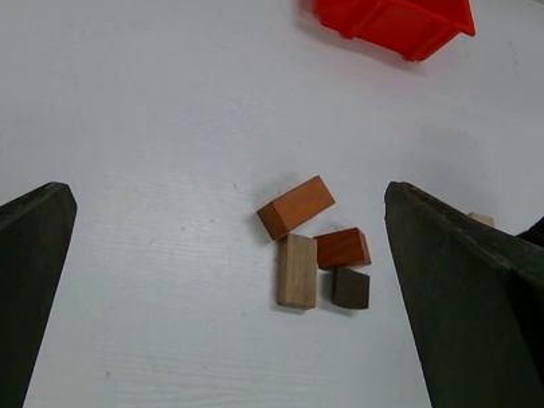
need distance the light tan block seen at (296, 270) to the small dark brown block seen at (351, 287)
approx. 53 millimeters
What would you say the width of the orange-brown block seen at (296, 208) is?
approx. 30 millimeters
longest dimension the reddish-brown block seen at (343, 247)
approx. 44 millimeters
